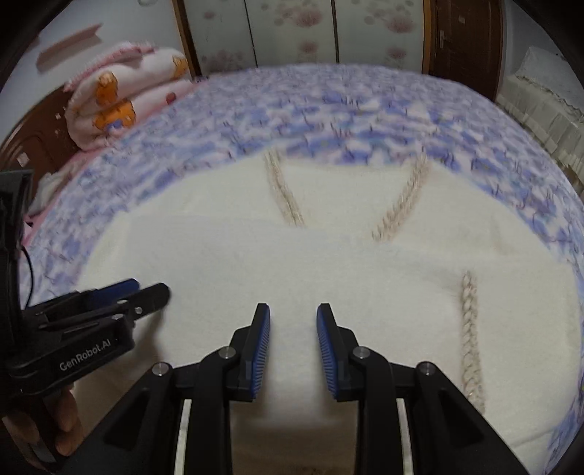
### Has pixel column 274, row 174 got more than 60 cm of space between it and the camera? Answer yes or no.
no

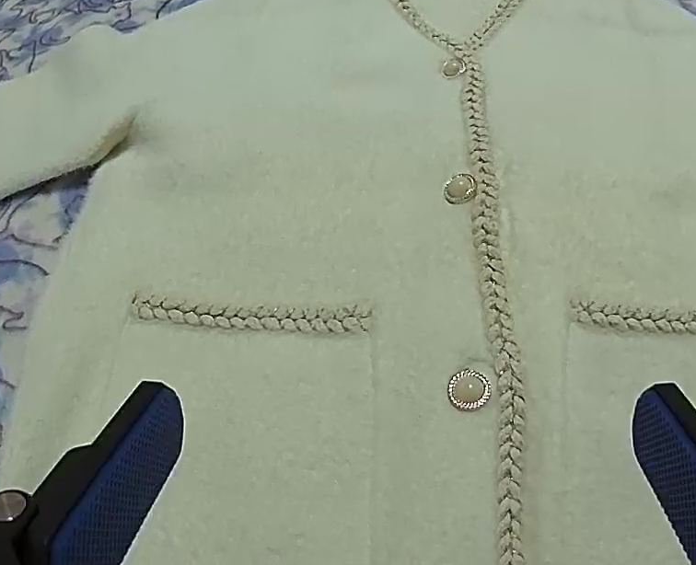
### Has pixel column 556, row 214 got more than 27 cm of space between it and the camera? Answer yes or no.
yes

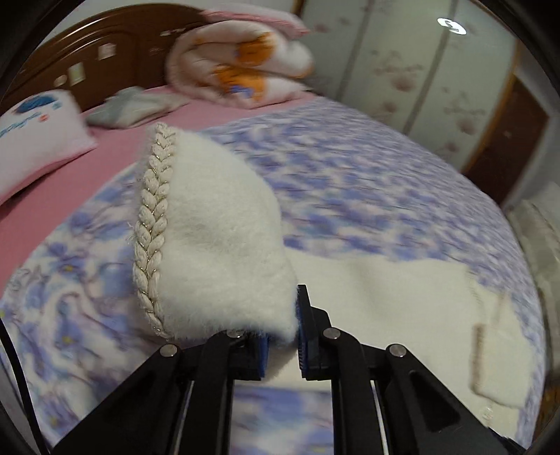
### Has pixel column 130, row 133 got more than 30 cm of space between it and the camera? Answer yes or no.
yes

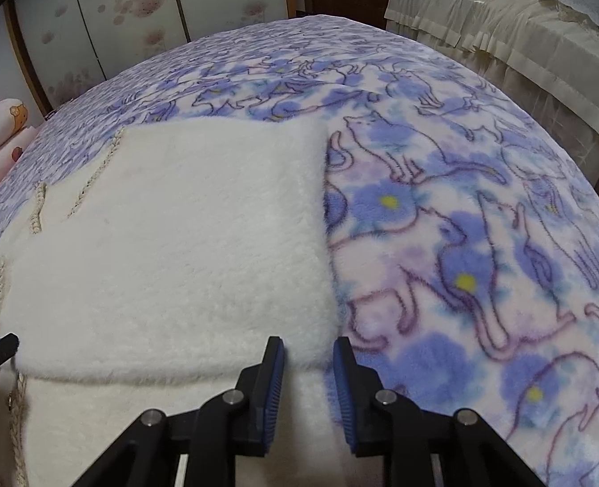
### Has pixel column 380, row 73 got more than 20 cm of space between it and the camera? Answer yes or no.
yes

